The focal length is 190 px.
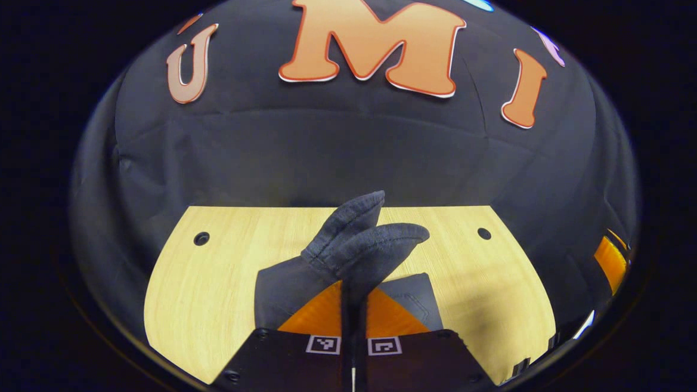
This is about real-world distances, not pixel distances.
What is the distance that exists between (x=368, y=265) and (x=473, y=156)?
1.542ft

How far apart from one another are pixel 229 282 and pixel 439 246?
497mm

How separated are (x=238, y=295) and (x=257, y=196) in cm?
35.7

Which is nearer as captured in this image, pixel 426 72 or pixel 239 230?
pixel 426 72

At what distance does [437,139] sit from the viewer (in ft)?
1.307

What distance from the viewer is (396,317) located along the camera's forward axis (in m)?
0.083

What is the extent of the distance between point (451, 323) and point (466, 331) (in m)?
0.042

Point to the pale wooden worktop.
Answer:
(211, 285)

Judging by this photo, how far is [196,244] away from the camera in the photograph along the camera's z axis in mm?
367

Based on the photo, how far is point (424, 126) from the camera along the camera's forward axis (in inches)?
14.72

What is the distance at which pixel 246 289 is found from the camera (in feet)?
0.974

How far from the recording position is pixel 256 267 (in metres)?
0.348

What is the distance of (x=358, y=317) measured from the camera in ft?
0.293

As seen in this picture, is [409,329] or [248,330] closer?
[409,329]

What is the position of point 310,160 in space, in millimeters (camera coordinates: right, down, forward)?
(-93, -99, 452)

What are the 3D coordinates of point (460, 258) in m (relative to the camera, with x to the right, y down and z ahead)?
(0.274, 0.171, 0.385)

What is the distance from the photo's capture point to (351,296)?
11.5cm

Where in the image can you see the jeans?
[355,243]

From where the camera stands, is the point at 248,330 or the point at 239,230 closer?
the point at 248,330
